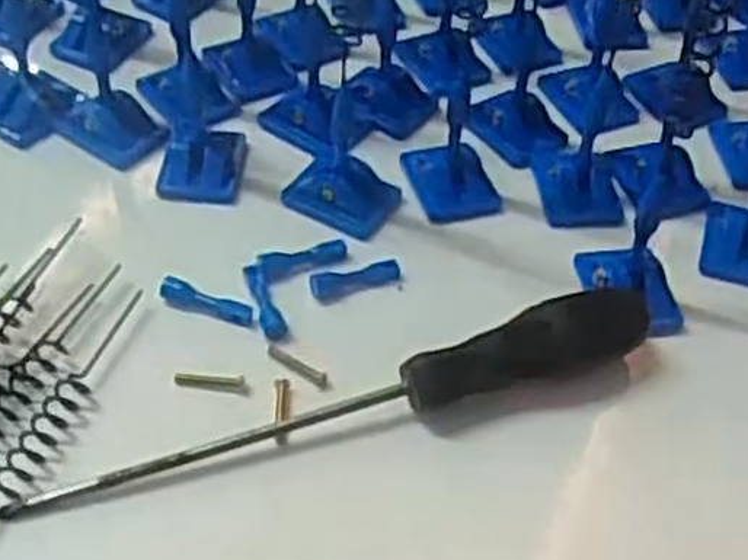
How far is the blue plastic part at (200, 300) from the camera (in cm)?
41.3
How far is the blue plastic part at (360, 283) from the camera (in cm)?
42.7
